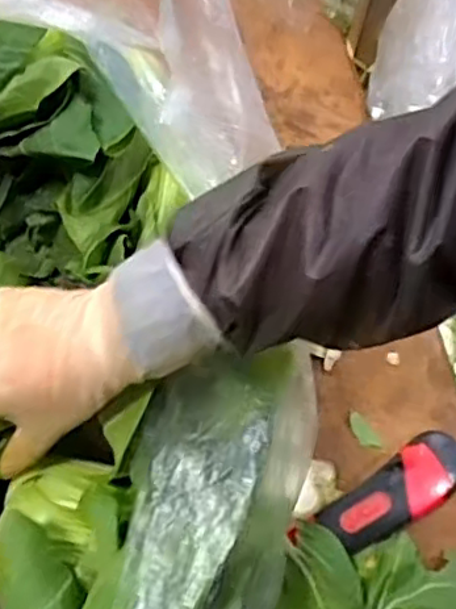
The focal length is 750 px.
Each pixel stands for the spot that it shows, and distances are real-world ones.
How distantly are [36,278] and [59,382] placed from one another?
205mm

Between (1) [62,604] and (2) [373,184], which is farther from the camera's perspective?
(1) [62,604]

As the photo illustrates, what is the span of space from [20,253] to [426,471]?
33.1 cm

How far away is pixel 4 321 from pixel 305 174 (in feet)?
0.590

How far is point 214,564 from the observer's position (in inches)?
15.06

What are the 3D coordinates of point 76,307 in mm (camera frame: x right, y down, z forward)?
(-82, 1, 399)

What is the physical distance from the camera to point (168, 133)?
1.568 ft

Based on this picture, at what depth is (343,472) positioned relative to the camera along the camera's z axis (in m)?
0.532

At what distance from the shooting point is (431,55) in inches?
24.84

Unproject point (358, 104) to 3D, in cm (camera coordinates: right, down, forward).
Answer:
(12.2, -18.9, 70.0)

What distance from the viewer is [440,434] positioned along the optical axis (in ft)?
1.781

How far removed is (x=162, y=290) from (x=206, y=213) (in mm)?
44

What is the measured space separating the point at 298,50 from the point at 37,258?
0.335 m

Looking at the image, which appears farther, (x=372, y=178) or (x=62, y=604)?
(x=62, y=604)

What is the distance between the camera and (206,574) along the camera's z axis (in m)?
0.380

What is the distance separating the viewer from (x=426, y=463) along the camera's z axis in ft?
1.743

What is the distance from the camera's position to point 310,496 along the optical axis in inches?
20.62

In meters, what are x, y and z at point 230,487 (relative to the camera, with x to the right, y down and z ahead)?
(0.000, 0.091, 0.398)

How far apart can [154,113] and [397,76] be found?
26.0 centimetres

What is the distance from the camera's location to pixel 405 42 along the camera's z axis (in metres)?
0.634
